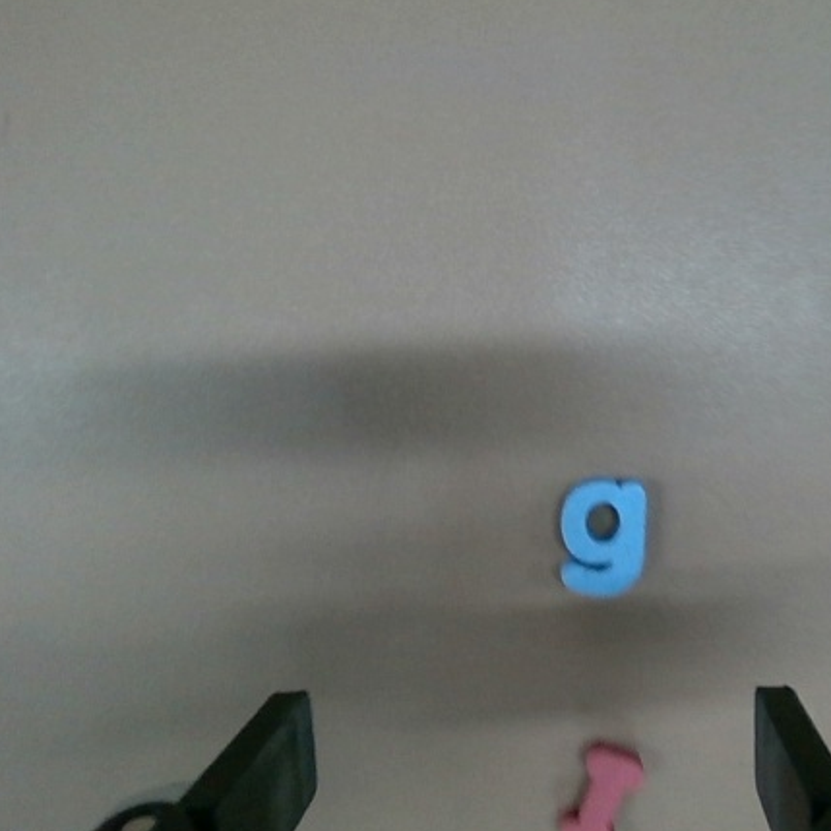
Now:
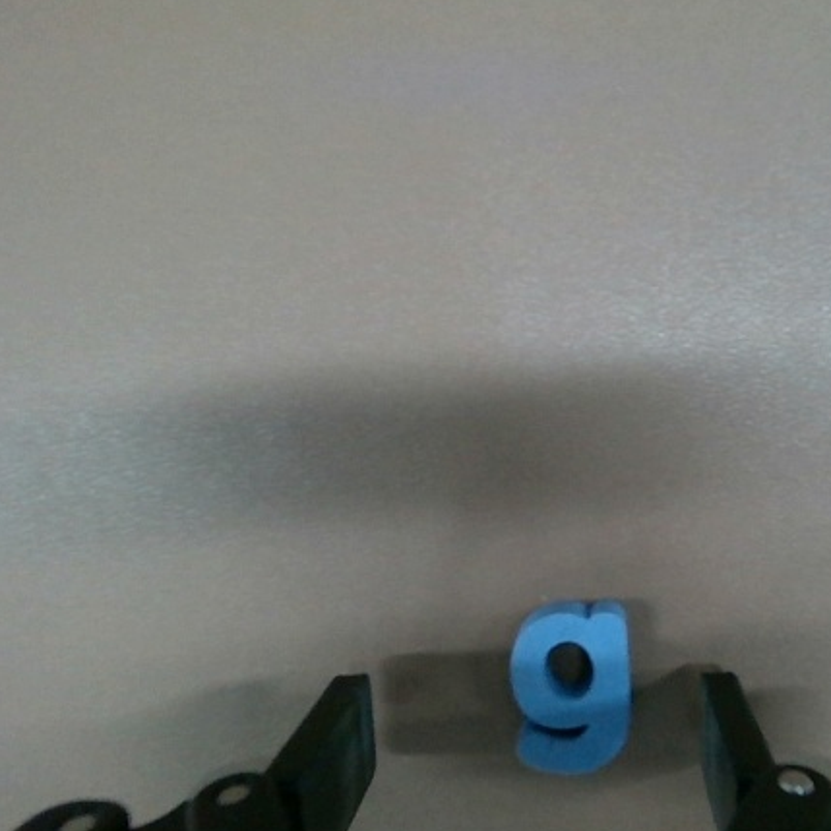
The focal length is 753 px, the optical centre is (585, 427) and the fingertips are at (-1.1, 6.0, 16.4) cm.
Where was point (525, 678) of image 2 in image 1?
[571, 523]
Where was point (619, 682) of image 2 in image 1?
[638, 534]
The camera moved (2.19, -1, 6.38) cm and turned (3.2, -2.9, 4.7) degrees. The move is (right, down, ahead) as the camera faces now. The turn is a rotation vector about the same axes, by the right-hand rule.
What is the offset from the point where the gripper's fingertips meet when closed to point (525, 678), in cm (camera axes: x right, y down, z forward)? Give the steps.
Same point in image 1: (571, 523)
Lens distortion: small
Corrected for the turn = (571, 523) rotated by (-3.2, 2.9, -4.7) degrees = (619, 565)
Disparity in y = 565 − 678 = -113 px
Pixels from centre = 565 − 427 = 138 px
Depth = (focal length × move down − pixels from centre × move ahead) ÷ disparity = (753 × (-1) − 138 × 6.38) ÷ (-113) = (-753 − 880.44) ÷ (-113) = -1633.44 ÷ (-113) = 14.5 cm
Right of the camera = (x − centre x) × depth ÷ focal length = (525 − 585) × 14.5 ÷ 753 = -1.2 cm
Down from the camera = (y − centre y) × depth ÷ focal length = (678 − 427) × 14.5 ÷ 753 = 4.8 cm
From the fingertips = (right, down, depth) − fingertips = (-1.2, 4.8, 14.5) − (-1.1, 6.0, 16.4) = (-0.1, -1.2, -1.9) cm
Between the fingers? maybe
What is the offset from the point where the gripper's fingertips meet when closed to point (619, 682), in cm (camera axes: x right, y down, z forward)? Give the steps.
Same point in image 1: (638, 534)
Lens distortion: small
Corrected for the turn = (638, 534) rotated by (-3.2, 2.9, -4.7) degrees = (688, 572)
Disparity in y = 572 − 682 = -110 px
Pixels from centre = 572 − 427 = 145 px
Depth = (focal length × move down − pixels from centre × move ahead) ÷ disparity = (753 × (-1) − 145 × 6.38) ÷ (-110) = (-753 − 925.1) ÷ (-110) = -1678.1 ÷ (-110) = 15.3 cm
Right of the camera = (x − centre x) × depth ÷ focal length = (619 − 585) × 15.3 ÷ 753 = 0.7 cm
Down from the camera = (y − centre y) × depth ÷ focal length = (682 − 427) × 15.3 ÷ 753 = 5.2 cm
From the fingertips = (right, down, depth) − fingertips = (0.7, 5.2, 15.3) − (-1.1, 6.0, 16.4) = (1.8, -0.8, -1.1) cm
Between the fingers? yes
